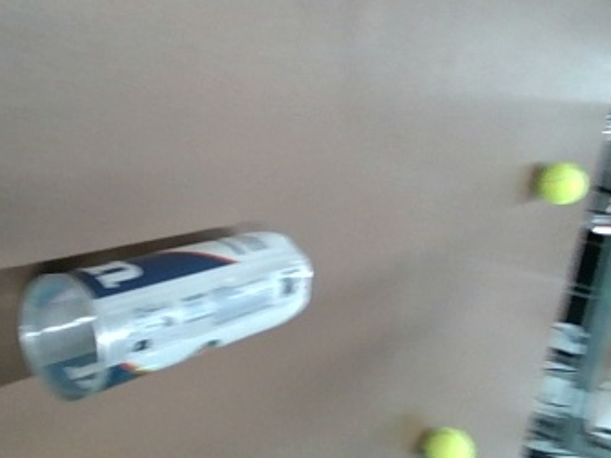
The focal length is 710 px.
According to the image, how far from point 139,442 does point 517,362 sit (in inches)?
39.07

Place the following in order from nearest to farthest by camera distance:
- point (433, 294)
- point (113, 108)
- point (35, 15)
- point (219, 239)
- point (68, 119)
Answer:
point (35, 15), point (68, 119), point (113, 108), point (219, 239), point (433, 294)

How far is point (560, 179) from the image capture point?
45.56 inches

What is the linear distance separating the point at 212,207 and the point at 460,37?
422 millimetres

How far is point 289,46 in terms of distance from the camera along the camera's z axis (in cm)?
57.0

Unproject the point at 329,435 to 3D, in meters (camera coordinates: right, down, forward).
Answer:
(0.026, 0.232, 0.797)

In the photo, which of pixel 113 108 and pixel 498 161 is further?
pixel 498 161

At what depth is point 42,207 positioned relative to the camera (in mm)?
411

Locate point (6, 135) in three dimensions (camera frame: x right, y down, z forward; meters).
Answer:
(-0.167, -0.052, 0.379)

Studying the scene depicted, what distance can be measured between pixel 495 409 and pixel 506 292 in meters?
0.261

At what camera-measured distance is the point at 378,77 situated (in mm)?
695

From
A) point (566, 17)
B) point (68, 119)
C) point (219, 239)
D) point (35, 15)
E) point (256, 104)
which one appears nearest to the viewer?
point (35, 15)

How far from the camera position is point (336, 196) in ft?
2.243

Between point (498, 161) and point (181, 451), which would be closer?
point (181, 451)

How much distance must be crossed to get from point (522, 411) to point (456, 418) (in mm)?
406

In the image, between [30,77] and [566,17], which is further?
[566,17]

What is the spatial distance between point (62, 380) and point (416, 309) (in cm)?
58.3

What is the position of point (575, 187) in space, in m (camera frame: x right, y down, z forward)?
(0.420, -0.065, 1.160)

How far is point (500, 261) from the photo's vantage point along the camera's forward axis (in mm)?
1138

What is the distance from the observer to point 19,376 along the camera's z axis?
42.5 cm

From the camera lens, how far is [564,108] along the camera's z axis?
121.5 centimetres

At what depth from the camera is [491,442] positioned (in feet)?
4.500

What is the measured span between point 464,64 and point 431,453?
54.8cm
